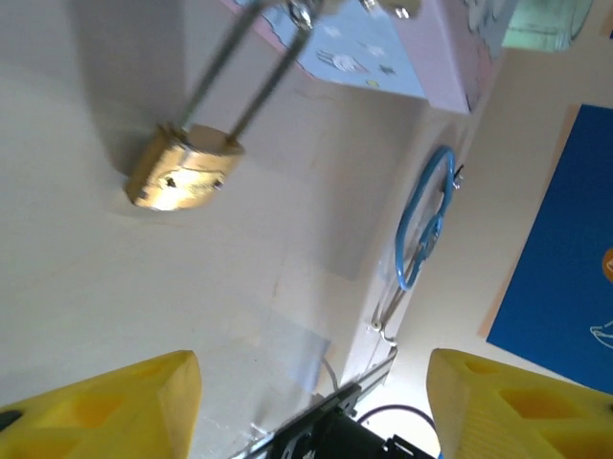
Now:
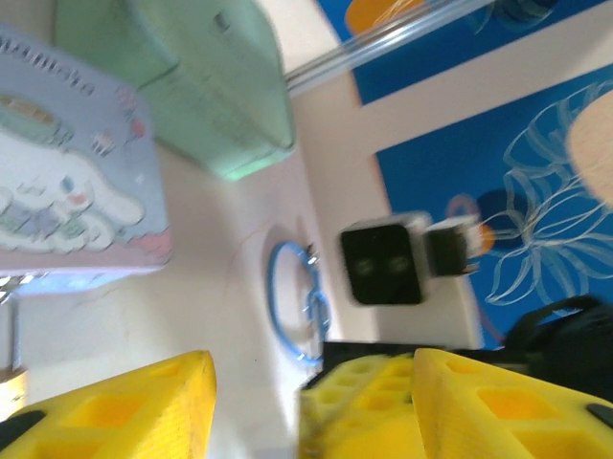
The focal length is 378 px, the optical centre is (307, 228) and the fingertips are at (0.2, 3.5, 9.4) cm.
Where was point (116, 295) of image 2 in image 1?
[327, 107]
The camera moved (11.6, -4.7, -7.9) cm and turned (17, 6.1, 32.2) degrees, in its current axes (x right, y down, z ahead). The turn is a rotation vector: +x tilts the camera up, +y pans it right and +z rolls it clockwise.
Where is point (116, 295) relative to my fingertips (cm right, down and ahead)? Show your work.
Same point in image 1: (327, 107)
Lens distortion: small
With the camera's turn undone = (327, 107) rotated by (-17, -6.1, -32.2) degrees = (254, 236)
Shift in x = 254 - 116 = 138 px
Pixels from centre = 254 - 307 = -53 px
Depth = (focal length × move right - pixels from centre × move ahead) / shift = (378 × 11.6 - (-53) × (-7.9)) / 138 = (4384.8 - 418.7) / 138 = 3966.1 / 138 = 28.7 cm
Right of the camera = (x - centre x) × depth / focal length = (116 - 307) × 28.7 / 378 = -14.5 cm
Down from the camera = (y - centre y) × depth / focal length = (295 - 228) × 28.7 / 378 = 5.1 cm
Offset = (right, down, depth) - fingertips = (-14.5, 5.1, 28.7) - (0.2, 3.5, 9.4) = (-14.7, 1.6, 19.3) cm
Would the fingertips close on that exact spot? no
